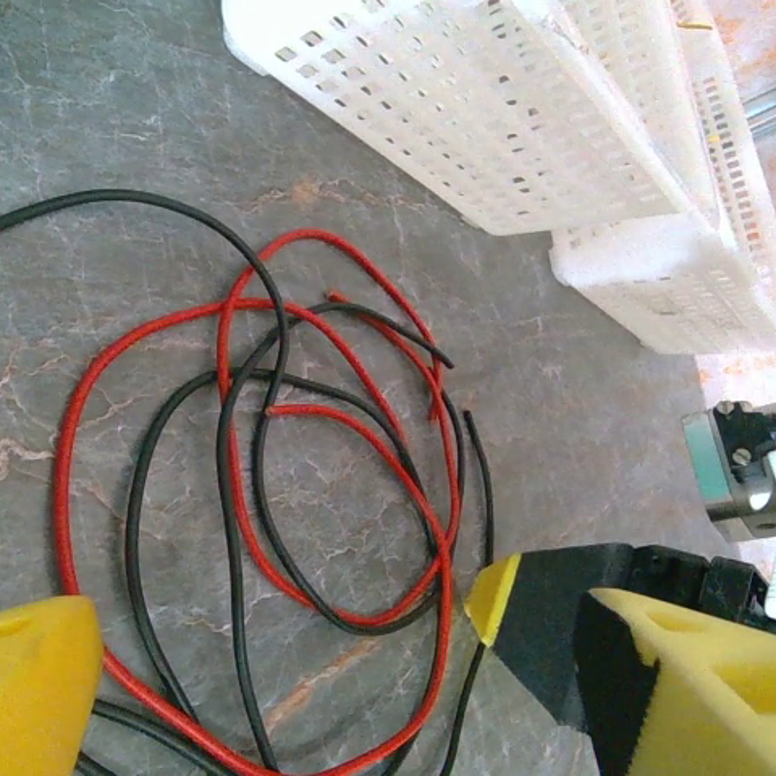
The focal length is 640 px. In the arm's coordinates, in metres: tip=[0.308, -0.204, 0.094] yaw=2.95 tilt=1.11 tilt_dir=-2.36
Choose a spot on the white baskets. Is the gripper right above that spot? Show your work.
White baskets: at (497, 113)
Where the gripper would land: (70, 633)
Gap right in the image: about 0.100 m
Gap up in the image: about 0.178 m
Image right, in the arm's axes = (cos(yaw), sin(yaw)) = (cos(2.95), sin(2.95)) = (-0.982, 0.190)
Image up, in the arm's axes = (-sin(yaw), cos(yaw)) = (-0.190, -0.982)
Move = gap right * image right + gap up * image up = 0.100 * (-0.982, 0.190) + 0.178 * (-0.190, -0.982) = (-0.132, -0.156) m
Target = tip + move = (0.308, -0.204) + (-0.132, -0.156) = (0.176, -0.360) m
Length of the move = sqrt((-0.132)^2 + (-0.156)^2) = 0.204 m
Lined up (within 0.02 m)? 0.204 >= 0.02, so no
